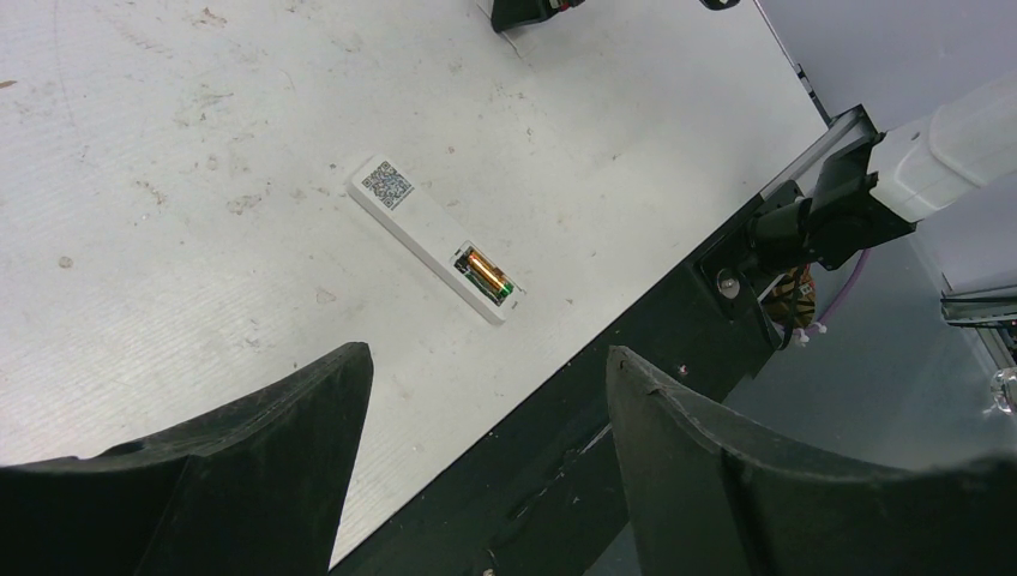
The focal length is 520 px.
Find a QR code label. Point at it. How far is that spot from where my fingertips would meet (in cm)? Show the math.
Where the fingertips would meet: at (487, 353), depth ≈ 14.9 cm
QR code label: at (386, 183), depth ≈ 36.4 cm
Ahead = object depth - fingertip depth = 36.4 - 14.9 = 21.5 cm
Right of the fingertips ≈ -7.8 cm
Down from the fingertips ≈ -9.5 cm
Distance = sqrt(ahead^2 + right^2 + down^2) = sqrt(21.5^2 + (-7.8)^2 + (-9.5)^2) = 24.8 cm
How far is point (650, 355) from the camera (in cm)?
46.1
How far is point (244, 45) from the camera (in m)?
0.36
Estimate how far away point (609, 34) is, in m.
0.52
